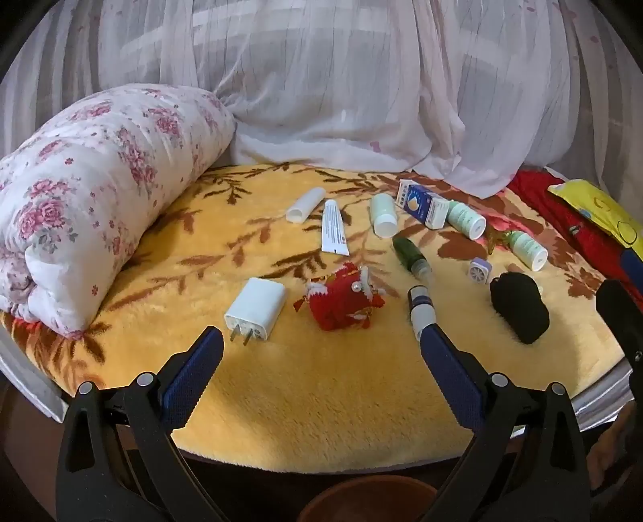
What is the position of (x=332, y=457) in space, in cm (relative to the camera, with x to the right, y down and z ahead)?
(0.6, 13.8, 13.3)

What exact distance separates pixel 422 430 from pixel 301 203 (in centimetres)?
33.2

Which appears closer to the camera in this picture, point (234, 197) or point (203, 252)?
point (203, 252)

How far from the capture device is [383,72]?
467 mm

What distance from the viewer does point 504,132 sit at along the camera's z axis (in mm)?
476

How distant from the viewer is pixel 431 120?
19.93 inches

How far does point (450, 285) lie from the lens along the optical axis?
28.1 centimetres

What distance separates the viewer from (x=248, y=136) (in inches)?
24.57

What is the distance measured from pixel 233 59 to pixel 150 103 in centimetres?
32.2

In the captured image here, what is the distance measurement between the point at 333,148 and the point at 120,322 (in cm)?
60.1

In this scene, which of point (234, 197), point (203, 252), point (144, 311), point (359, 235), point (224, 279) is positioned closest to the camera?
point (144, 311)

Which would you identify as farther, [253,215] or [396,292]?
[253,215]

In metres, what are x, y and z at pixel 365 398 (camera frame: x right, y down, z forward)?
(0.029, 0.096, 0.152)

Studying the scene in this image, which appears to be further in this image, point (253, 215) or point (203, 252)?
point (253, 215)

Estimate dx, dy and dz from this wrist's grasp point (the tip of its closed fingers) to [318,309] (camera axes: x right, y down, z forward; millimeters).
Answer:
(-4, 4, 65)

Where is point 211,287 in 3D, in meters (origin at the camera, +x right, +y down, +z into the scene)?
(-0.118, 0.028, 0.242)

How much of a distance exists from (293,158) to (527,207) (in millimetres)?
674

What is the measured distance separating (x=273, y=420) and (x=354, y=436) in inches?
2.24

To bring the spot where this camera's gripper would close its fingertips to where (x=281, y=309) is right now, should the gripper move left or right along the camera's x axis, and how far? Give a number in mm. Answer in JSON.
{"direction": "left", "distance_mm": 38}

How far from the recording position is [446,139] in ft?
1.659

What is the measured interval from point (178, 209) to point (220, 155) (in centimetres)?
29.1

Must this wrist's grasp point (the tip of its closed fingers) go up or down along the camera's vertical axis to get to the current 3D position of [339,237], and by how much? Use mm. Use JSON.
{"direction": "up", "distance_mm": 67}

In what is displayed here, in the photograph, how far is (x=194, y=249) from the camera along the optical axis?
0.319 meters

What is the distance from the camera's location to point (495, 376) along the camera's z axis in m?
0.067

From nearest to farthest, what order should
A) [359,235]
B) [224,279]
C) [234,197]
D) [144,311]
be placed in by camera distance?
[144,311] < [224,279] < [359,235] < [234,197]

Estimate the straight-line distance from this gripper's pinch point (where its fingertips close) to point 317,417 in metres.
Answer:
0.074

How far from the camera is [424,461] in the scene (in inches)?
5.40
